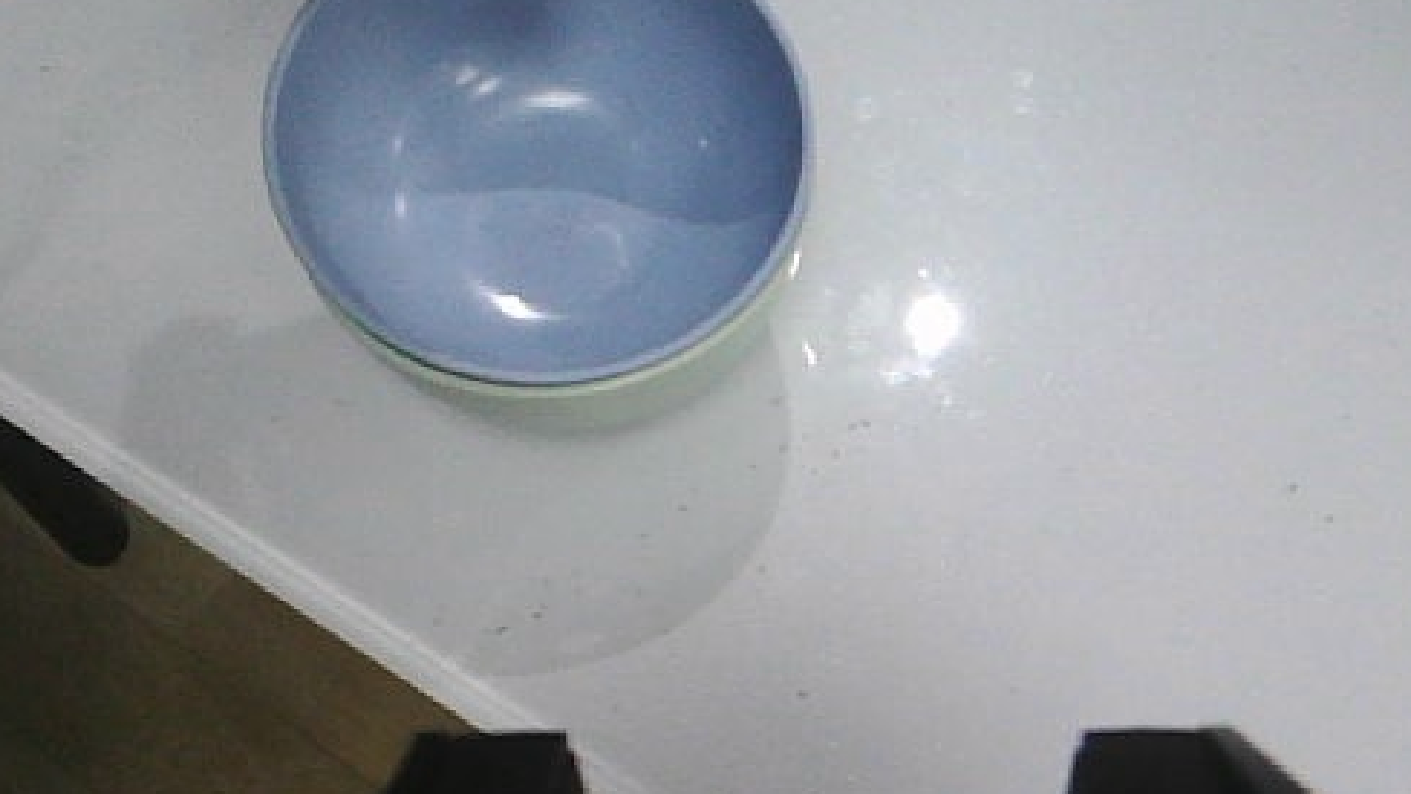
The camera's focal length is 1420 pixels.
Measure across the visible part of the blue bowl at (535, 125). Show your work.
Physical size ≈ 13.5 cm
Edges: (266, 144), (806, 144)
Size in pixels = 806 − 266 = 540 px
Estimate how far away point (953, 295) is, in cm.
42.3
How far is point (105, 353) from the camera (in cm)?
41.6
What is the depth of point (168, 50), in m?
0.47
